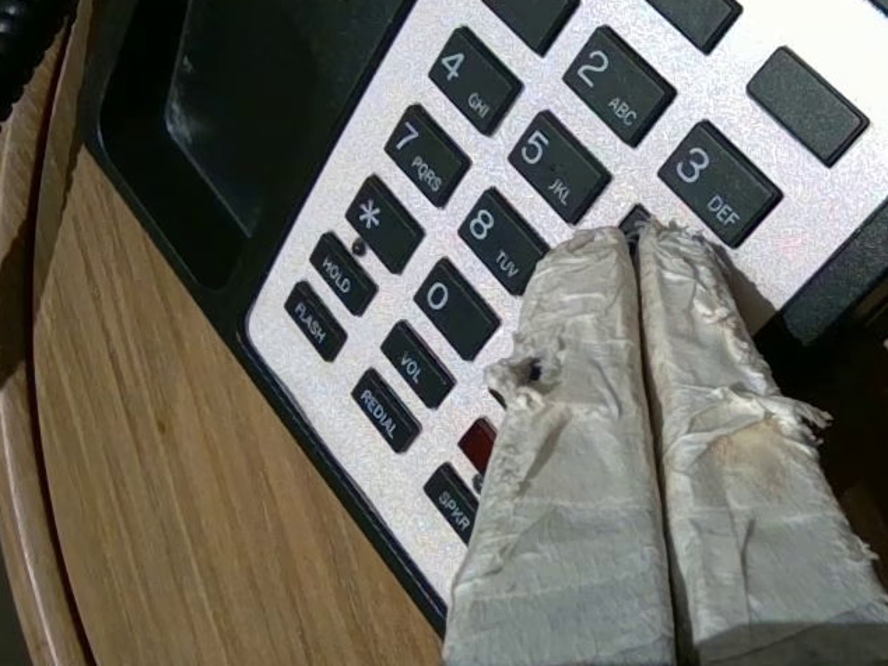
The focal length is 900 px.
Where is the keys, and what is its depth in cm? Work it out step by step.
Pixel: (551, 161)
Edges: (524, 134), (593, 202)
Span in pixels = sqrt((593 - 524)^2 + (202 - 134)^2) = 97 px
True span: about 1.5 cm
Depth = focal length * true span / span in pixels = 900 * 1.5 / 97 = 13.9 cm
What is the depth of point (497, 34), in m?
0.136
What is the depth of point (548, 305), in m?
0.106
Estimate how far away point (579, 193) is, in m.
0.132
